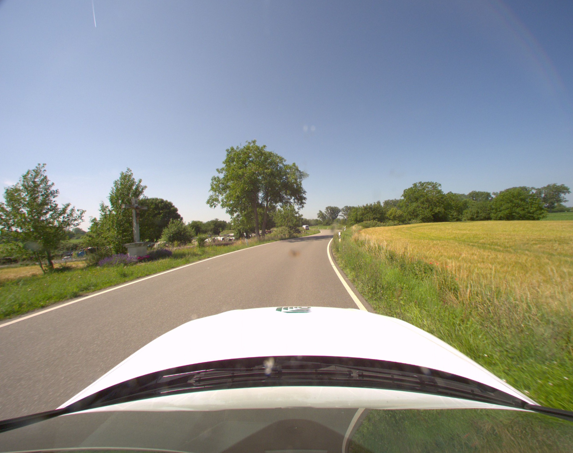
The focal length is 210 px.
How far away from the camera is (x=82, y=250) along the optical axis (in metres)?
30.0

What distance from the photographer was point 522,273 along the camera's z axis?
6877 mm

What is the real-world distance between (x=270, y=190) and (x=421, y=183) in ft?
206

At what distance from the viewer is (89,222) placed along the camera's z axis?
11268 millimetres

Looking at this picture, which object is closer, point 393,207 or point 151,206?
point 151,206

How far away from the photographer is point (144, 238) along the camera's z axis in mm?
13592

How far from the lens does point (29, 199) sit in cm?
1055

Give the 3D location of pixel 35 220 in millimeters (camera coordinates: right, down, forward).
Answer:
(-13366, -248, 11224)

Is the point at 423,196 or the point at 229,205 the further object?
the point at 423,196

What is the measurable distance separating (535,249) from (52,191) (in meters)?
27.4

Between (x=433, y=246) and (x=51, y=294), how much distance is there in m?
18.1

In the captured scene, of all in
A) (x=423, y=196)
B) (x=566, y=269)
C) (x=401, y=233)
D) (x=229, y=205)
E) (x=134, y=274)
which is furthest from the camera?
(x=423, y=196)

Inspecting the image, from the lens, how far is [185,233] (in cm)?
4073

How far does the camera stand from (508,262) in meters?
8.75

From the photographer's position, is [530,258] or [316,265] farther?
[530,258]

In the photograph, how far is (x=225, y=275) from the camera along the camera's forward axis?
21.7 ft

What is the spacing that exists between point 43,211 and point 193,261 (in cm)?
1013

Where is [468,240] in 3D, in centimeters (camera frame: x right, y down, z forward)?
(1584, 132, 1909)

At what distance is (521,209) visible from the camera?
2365 inches

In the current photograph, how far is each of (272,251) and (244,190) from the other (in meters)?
12.0

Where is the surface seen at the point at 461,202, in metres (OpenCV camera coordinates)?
(61.29, -7.95, 77.10)

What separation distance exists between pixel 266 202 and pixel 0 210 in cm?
2087

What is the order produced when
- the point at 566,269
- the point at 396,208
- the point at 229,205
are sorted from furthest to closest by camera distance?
1. the point at 396,208
2. the point at 229,205
3. the point at 566,269
